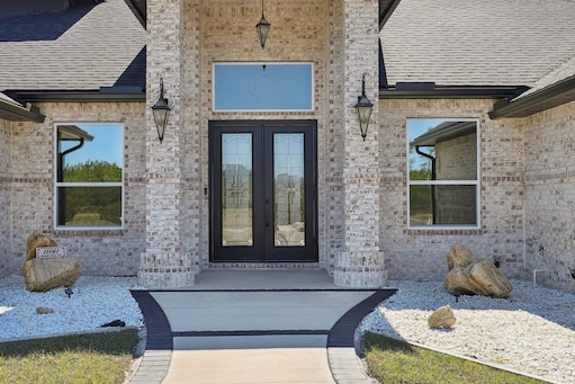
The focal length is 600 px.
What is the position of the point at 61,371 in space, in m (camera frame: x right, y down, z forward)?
(-2.02, 1.60, 5.24)

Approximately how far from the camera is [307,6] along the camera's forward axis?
11.5 meters

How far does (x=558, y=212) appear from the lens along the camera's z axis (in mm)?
10010

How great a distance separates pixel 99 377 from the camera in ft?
16.6

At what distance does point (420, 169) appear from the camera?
11253mm

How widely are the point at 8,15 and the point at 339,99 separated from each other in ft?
30.3

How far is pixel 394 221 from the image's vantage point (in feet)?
36.6

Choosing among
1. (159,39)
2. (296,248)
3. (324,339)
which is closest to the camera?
(324,339)

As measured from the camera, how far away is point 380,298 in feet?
28.9

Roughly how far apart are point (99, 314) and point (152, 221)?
2347 mm

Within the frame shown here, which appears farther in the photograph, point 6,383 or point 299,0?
point 299,0

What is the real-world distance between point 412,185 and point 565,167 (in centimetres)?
261

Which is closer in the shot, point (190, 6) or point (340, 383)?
point (340, 383)

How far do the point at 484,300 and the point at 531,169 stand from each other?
3121mm

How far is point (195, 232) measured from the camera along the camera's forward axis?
11.0 m

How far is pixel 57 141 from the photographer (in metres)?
11.3

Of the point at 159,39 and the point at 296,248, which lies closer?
the point at 159,39

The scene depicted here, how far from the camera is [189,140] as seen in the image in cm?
1092

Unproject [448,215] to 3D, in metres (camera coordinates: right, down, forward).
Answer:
(3.03, 0.45, 11.35)

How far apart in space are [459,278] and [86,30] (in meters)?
9.76

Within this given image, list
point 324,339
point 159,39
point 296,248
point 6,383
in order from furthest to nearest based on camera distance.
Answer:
point 296,248 → point 159,39 → point 324,339 → point 6,383

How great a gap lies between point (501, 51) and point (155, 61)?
6.97 meters

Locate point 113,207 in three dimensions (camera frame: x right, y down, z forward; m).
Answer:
(-3.37, 0.30, 11.37)
